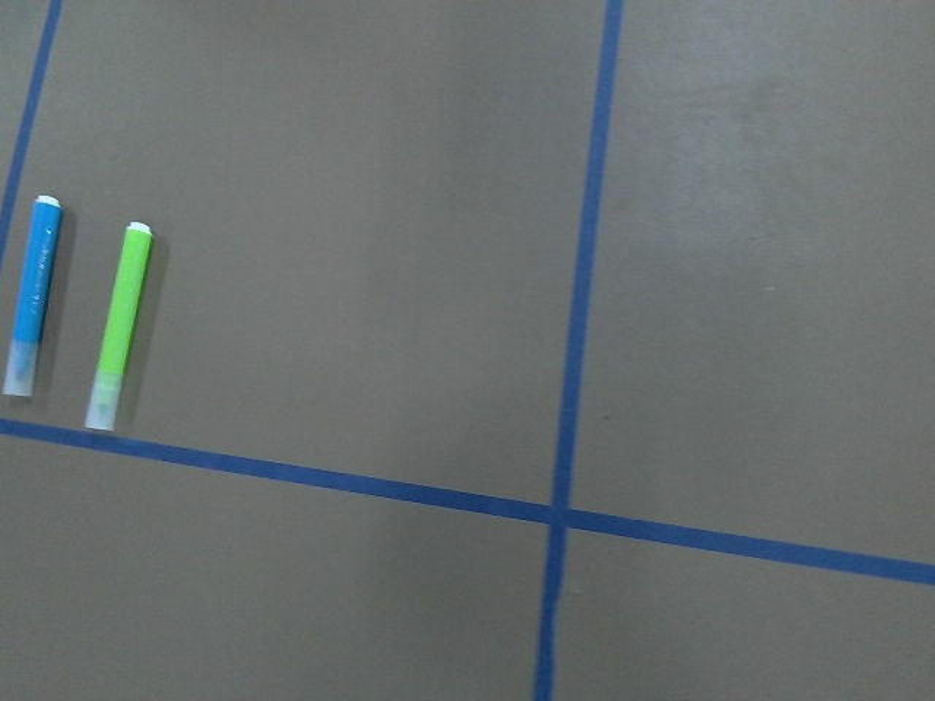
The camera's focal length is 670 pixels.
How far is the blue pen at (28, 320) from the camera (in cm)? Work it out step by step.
Physical span: about 13.3 cm
Opposite edges: (16, 395), (50, 196)
Span in the image = sqrt((50 - 16)^2 + (395 - 196)^2) = 202 px
Depth = focal length * physical span / span in the image = 670 * 13.3 / 202 = 44.1 cm
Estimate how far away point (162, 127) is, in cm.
45.7
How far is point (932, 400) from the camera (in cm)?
34.8
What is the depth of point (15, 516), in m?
0.43
